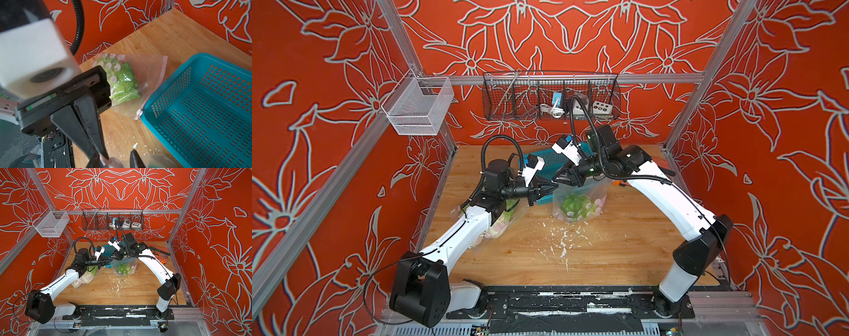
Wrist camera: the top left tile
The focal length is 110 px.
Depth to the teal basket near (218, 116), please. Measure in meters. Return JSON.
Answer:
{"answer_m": 0.34}
